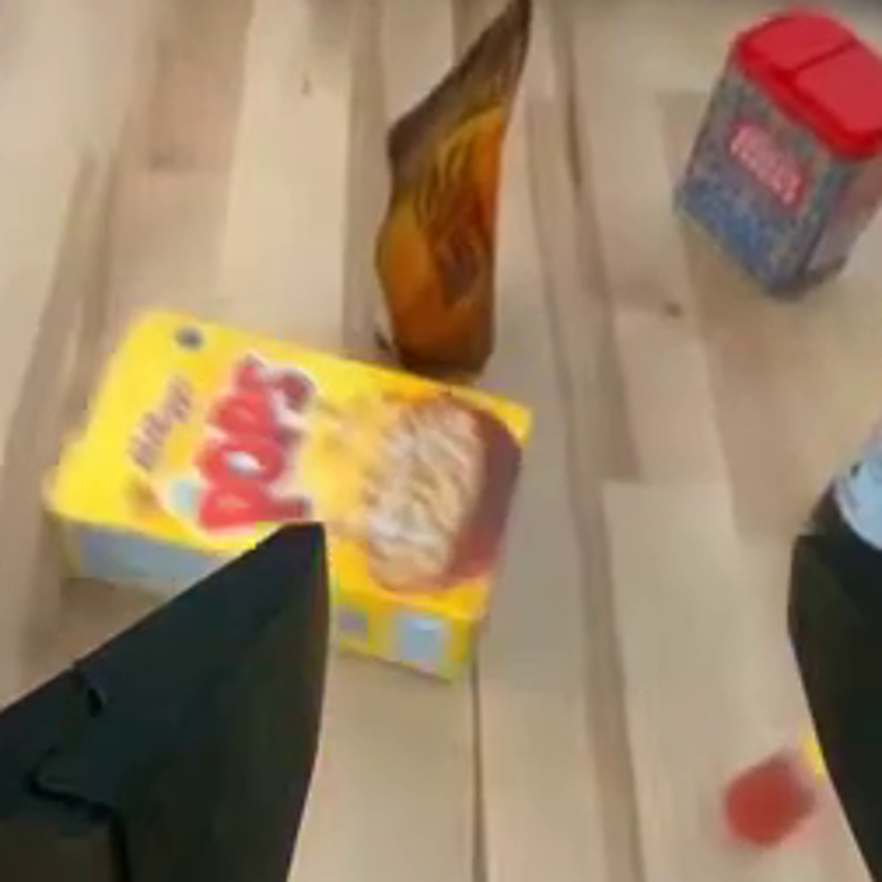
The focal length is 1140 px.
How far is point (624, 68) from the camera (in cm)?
49.9
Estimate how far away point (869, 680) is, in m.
0.090
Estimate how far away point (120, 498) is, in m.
0.305
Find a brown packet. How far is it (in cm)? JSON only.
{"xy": [432, 243], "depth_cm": 34.4}
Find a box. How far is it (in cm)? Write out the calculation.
Location: (253, 435)
Endpoints: (85, 427), (499, 545)
Size in the image = sqrt((499 - 85)^2 + (545 - 427)^2) = 430 px
Actual size ≈ 12.0 cm
Depth = focal length * actual size / size in the image = 1140 * 12.0 / 430 = 31.8 cm
